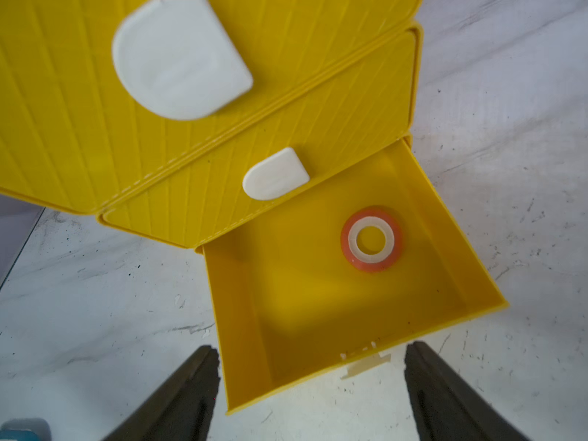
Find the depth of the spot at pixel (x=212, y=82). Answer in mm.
85 millimetres.
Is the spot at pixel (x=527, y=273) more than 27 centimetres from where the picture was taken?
Nope.
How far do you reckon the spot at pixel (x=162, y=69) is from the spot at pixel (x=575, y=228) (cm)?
27.9 centimetres.
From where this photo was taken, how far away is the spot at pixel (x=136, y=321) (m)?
0.301 metres.
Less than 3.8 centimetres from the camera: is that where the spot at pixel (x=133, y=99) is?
Nope.
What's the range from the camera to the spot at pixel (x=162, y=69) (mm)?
78 millimetres.
